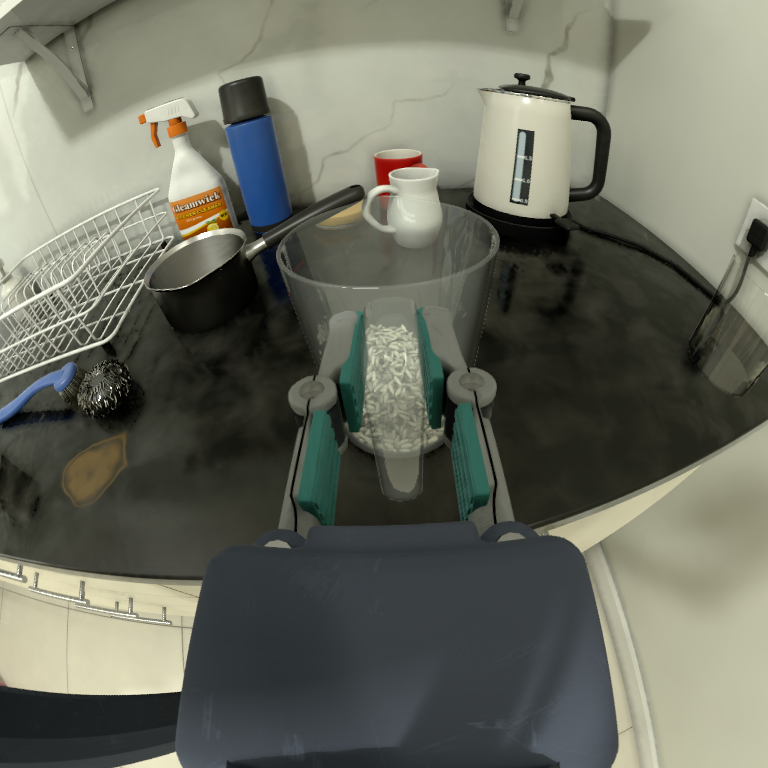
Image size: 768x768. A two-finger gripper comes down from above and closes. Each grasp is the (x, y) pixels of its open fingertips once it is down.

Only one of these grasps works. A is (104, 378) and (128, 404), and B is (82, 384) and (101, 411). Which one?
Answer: A

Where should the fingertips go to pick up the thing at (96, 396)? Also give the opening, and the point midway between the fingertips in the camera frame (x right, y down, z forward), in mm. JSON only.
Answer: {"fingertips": [[86, 422], [138, 366]], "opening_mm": 90, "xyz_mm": [-302, 11, 312]}

